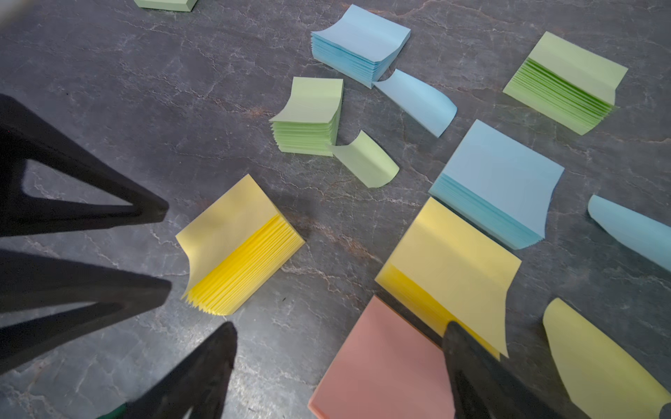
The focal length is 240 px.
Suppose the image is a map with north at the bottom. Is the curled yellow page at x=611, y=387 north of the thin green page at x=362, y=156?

yes

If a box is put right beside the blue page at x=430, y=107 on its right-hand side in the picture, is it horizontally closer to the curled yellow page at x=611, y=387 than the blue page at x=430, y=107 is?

yes

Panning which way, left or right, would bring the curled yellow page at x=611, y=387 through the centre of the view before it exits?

right

